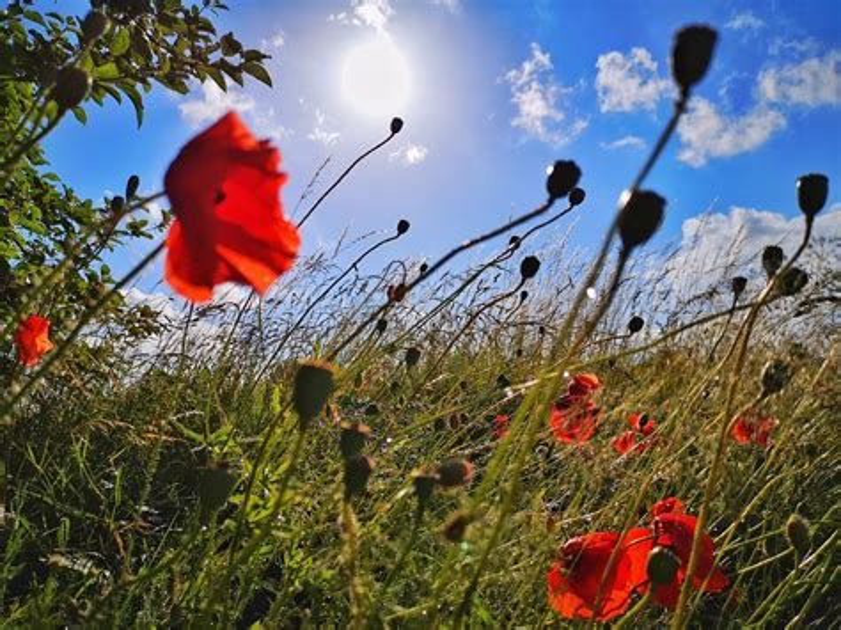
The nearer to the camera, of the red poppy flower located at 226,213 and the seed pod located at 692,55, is the seed pod.
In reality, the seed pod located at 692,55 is 10mm wide.
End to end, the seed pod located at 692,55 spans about 18mm.
